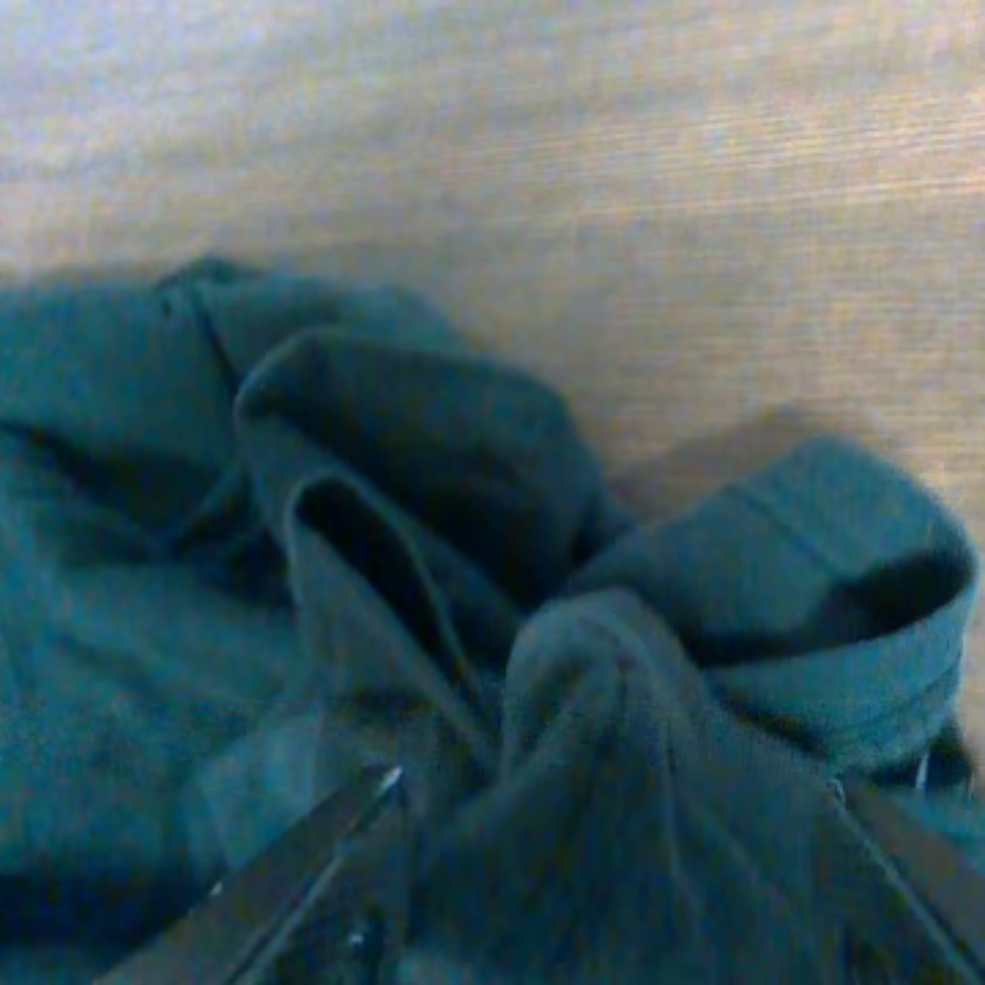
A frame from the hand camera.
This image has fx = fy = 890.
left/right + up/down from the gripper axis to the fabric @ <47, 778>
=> left by 14.8 cm, then down by 9.4 cm
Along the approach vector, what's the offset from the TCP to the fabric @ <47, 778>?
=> 10.6 cm
